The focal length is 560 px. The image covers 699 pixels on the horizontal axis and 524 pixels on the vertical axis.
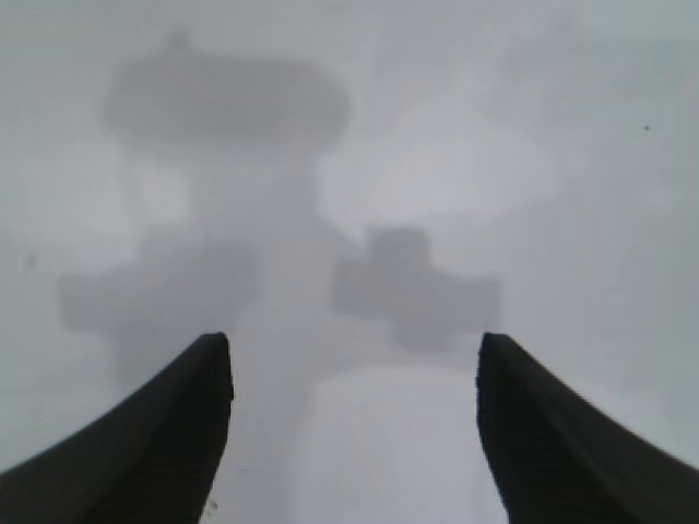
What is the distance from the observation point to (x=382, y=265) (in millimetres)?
219

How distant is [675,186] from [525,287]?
0.226ft

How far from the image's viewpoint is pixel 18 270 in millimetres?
214

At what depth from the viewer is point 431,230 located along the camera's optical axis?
21.8 cm

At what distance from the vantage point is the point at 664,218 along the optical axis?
0.725ft

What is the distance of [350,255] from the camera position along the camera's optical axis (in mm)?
218

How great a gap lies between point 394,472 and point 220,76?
0.169 meters

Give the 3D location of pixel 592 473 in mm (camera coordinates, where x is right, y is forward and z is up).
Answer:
(30, 72, -29)

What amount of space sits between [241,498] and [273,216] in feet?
0.380

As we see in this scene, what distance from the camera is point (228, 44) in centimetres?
20.5

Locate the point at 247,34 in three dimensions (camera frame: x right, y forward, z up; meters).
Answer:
(-0.039, 0.205, 0.077)

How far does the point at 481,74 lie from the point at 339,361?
123mm

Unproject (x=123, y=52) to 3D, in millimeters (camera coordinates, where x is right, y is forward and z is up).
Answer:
(-84, 204, 70)

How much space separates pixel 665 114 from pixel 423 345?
12.7 cm

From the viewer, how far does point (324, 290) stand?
22.0cm

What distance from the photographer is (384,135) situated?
0.696 ft

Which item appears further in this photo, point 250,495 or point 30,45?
point 250,495

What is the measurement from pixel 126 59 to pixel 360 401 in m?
0.156

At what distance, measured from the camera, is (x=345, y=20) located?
20.5 cm
